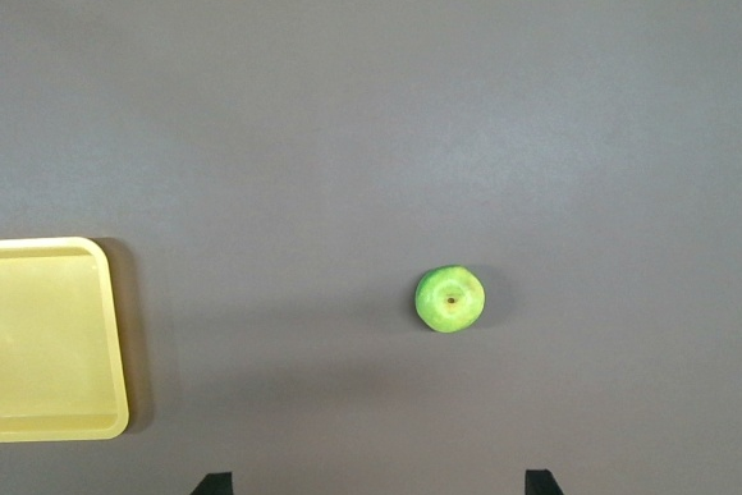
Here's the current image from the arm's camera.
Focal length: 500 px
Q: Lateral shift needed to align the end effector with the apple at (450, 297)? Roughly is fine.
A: right 58 millimeters
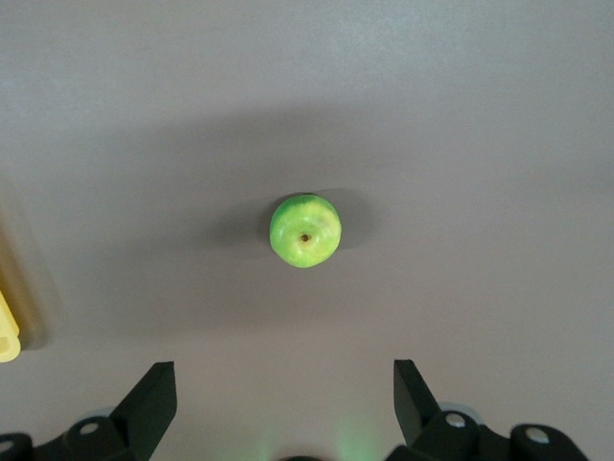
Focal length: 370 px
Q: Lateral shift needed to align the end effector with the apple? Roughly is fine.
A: right 9 millimeters
